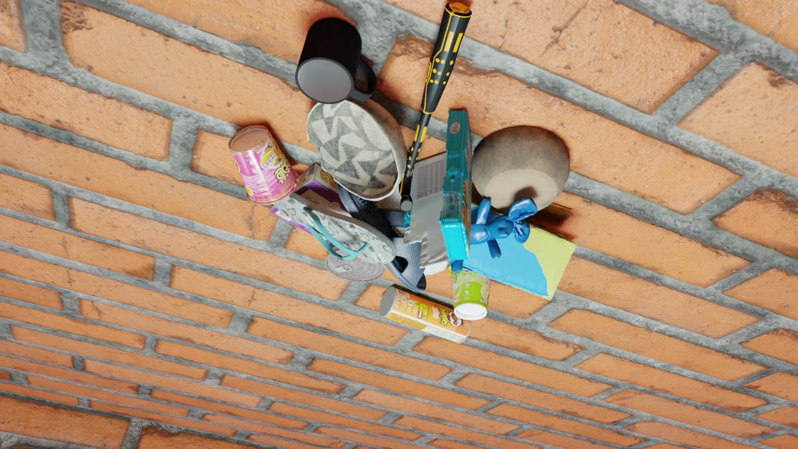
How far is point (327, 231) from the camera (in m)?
0.962
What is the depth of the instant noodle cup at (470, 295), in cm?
122.6
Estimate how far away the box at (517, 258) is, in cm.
104.4
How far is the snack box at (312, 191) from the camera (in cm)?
108.8
